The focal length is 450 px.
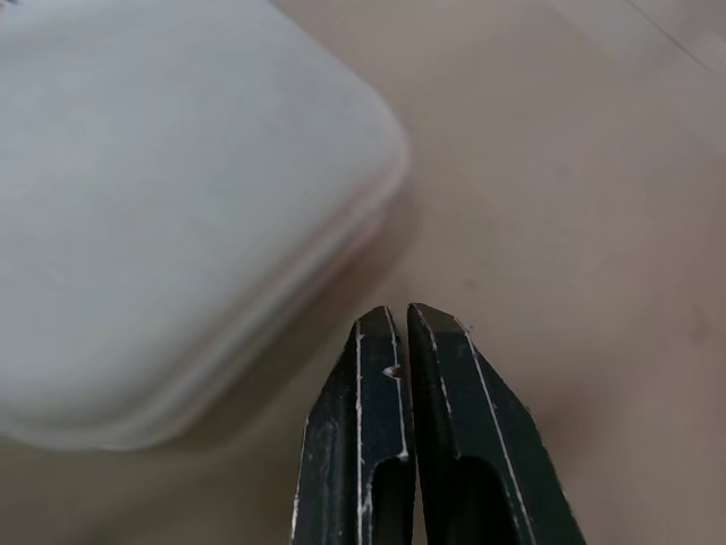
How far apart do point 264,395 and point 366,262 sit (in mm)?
35

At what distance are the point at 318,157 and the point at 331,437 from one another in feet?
0.179

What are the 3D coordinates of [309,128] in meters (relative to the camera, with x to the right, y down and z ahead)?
(-0.010, -0.030, 0.092)

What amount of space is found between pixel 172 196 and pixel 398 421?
0.056m

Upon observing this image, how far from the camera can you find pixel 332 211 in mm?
93

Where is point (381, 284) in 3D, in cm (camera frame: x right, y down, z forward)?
(0.5, 0.3, 9.9)

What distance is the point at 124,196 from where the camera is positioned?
0.083 meters

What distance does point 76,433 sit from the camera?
0.070 meters

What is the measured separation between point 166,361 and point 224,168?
0.120 ft

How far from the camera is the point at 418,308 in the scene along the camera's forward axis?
0.279ft

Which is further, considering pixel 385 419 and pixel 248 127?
pixel 248 127

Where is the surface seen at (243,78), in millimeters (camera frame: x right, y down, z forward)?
(-24, -41, 95)

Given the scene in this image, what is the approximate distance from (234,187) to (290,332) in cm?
2.9

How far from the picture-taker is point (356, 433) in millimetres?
61

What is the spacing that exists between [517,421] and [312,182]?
5.7 centimetres

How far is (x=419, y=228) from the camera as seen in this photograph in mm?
110

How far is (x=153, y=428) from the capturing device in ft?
0.242

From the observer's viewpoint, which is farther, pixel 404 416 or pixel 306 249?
pixel 306 249

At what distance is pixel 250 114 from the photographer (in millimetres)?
91

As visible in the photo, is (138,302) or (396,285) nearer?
(138,302)

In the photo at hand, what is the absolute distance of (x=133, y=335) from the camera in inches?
2.85
